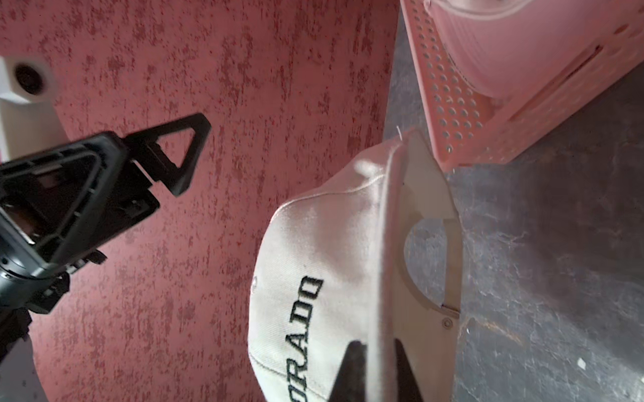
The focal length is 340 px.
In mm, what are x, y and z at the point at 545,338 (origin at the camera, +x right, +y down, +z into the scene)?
(201, 115, 286)

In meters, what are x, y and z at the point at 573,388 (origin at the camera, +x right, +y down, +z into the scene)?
(0.206, 0.143, 0.260)

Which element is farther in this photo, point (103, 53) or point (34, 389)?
point (103, 53)

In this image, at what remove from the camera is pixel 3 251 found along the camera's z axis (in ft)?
0.948

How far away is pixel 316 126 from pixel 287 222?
57.6 centimetres

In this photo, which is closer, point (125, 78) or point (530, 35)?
point (530, 35)

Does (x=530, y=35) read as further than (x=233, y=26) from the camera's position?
No

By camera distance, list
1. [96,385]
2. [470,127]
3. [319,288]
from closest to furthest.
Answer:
[319,288] < [470,127] < [96,385]

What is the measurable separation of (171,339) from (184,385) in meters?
0.106

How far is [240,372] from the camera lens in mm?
813

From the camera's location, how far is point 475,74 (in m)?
0.306

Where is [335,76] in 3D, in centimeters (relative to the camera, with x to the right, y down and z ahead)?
(3.1, -24.3, 68.5)

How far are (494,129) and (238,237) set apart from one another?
58.5 centimetres

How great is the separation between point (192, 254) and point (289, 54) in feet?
1.363

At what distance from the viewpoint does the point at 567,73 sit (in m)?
0.188

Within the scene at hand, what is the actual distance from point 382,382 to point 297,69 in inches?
25.88

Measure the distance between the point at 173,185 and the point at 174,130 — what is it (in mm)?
49

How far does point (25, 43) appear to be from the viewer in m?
0.579

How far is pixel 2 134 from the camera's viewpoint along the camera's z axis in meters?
0.255

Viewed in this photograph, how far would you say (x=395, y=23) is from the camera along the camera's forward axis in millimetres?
681

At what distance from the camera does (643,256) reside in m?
0.206

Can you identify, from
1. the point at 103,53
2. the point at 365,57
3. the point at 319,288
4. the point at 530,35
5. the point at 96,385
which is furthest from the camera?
the point at 96,385

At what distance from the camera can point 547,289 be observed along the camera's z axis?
0.929 ft
